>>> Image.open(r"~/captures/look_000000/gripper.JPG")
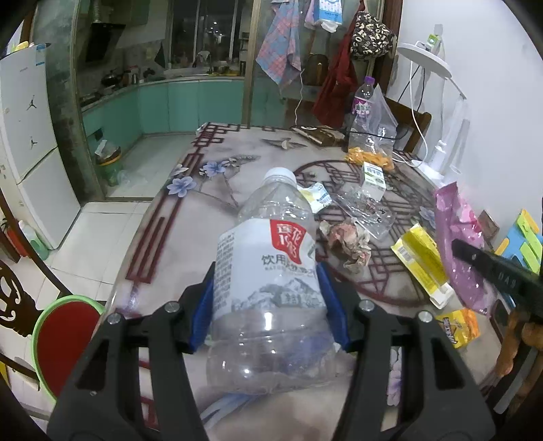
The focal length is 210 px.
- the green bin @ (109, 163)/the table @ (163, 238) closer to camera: The table.
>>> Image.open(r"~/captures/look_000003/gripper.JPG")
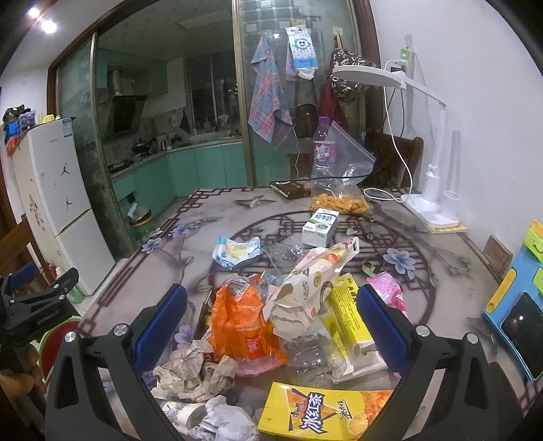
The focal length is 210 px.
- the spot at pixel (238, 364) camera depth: 184 mm.
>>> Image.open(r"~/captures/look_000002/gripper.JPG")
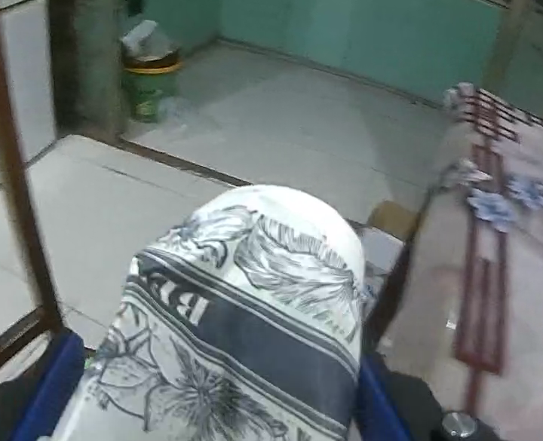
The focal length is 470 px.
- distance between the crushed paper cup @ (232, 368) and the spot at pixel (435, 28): 2686 mm.
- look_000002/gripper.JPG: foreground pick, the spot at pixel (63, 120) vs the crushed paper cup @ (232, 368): The crushed paper cup @ (232, 368).
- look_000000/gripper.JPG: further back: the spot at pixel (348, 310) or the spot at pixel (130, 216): The spot at pixel (130, 216).
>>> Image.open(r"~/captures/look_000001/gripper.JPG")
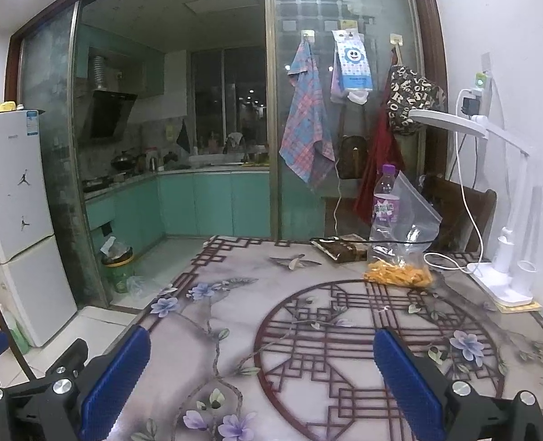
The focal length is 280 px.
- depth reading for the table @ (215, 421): 261 mm.
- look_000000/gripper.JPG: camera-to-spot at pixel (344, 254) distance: 283 mm.
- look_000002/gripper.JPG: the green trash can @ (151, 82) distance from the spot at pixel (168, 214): 639 mm.
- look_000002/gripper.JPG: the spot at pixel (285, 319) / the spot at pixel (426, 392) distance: 35 mm.
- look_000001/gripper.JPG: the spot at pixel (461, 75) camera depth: 798 mm.
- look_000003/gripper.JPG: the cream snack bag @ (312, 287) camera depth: 184 mm.
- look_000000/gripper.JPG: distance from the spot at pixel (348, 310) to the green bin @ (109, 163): 1970 mm.
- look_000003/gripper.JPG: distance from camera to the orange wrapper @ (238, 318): 200 mm.
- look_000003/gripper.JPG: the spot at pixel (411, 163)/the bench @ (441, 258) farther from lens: The spot at pixel (411, 163).
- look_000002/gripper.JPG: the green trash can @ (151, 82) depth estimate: 1793 mm.
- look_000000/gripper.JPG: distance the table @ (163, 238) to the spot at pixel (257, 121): 1071 mm.
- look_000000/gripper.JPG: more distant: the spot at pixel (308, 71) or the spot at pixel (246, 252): The spot at pixel (308, 71).
